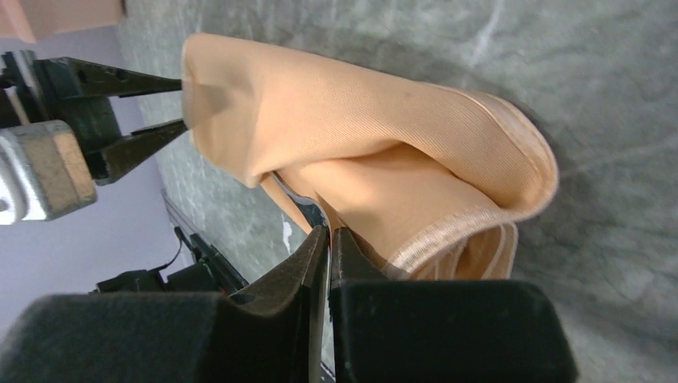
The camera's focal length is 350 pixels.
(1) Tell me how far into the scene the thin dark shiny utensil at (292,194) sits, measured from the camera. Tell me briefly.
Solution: I'd estimate 194 mm.
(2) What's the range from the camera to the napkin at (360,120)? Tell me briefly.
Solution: Approximately 128 mm.
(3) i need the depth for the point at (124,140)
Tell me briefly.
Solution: Looks like 226 mm.
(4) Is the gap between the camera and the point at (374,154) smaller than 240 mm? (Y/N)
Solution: Y
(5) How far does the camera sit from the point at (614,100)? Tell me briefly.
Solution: Estimated at 87 mm.
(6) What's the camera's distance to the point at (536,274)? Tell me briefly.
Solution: Roughly 119 mm.
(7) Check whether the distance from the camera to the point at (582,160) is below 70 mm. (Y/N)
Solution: N
